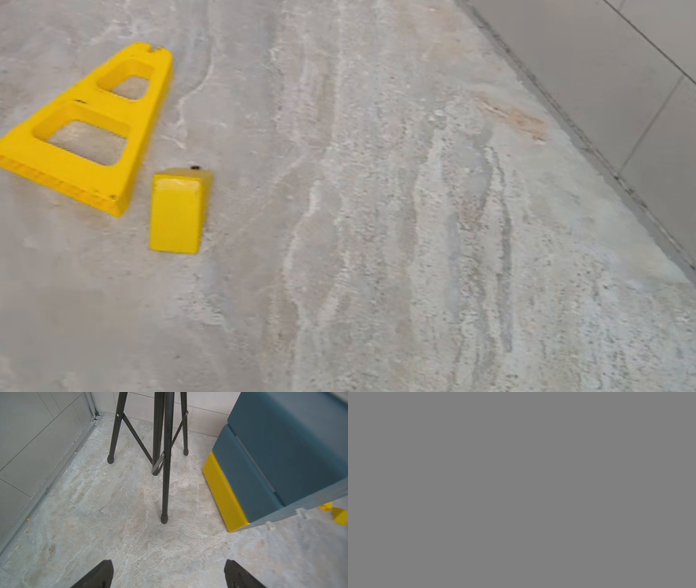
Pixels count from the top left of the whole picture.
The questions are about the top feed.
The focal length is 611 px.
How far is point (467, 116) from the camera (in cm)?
41.7
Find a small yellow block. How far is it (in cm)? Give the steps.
Pixel: (175, 209)
Endpoints: (172, 253), (184, 168)
Size in the image = √((184 − 172)² + (253 − 168)²) = 86 px
True size ≈ 4.7 cm
Depth = focal length × true size / size in the image = 611 × 4.7 / 86 = 33.4 cm
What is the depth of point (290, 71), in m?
0.453
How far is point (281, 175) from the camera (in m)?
0.393
